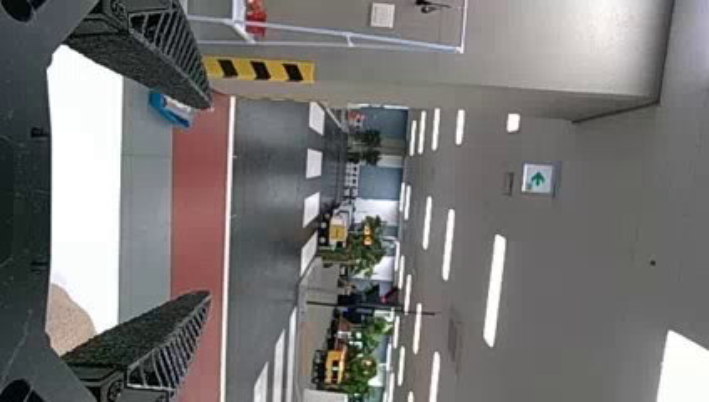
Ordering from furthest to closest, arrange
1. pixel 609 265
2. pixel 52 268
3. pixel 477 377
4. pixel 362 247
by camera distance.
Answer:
pixel 362 247
pixel 477 377
pixel 609 265
pixel 52 268

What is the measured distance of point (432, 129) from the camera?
9.117 m

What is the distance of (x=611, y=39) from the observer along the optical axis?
6.293 ft

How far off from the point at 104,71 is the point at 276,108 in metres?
4.031

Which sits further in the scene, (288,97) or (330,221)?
(330,221)

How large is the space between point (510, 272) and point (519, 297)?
12.48 inches

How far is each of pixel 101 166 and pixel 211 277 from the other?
2554 mm

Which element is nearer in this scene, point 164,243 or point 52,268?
point 52,268

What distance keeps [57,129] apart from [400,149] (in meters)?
11.691

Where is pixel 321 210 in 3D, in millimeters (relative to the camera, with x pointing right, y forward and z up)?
(-841, 9307, -274)

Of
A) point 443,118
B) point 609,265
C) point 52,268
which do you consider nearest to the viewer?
point 52,268

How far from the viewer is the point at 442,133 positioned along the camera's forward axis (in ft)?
25.467

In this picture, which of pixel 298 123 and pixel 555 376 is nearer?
pixel 555 376

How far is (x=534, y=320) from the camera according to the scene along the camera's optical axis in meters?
3.161

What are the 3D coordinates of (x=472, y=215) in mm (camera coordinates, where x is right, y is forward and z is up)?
(1693, 5211, -226)

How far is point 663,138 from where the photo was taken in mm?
1910

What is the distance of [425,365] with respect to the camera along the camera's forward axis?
7454mm

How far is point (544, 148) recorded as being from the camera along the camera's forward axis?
3207 mm

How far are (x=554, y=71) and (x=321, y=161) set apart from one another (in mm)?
6906

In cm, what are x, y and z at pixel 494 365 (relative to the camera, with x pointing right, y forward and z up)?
(153.6, 396.5, -183.4)

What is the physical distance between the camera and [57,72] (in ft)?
1.331

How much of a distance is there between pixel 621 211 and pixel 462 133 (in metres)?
4.122

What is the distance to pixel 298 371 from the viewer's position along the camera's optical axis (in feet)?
22.916
